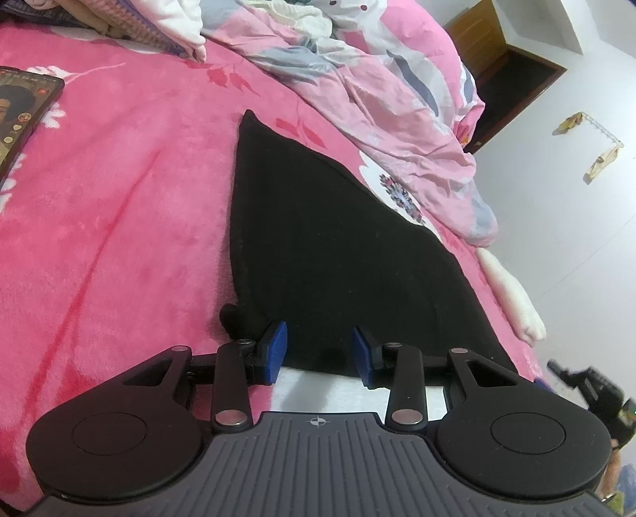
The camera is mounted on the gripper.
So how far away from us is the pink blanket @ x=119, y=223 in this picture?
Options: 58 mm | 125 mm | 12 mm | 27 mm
125 mm
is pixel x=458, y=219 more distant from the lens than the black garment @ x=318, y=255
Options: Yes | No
Yes
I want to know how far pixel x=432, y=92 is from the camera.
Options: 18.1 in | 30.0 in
30.0 in
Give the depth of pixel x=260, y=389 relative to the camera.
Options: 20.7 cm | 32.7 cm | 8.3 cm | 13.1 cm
13.1 cm
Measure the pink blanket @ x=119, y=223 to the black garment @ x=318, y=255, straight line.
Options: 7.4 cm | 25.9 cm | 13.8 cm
13.8 cm
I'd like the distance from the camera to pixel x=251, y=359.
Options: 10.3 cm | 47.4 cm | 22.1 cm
10.3 cm
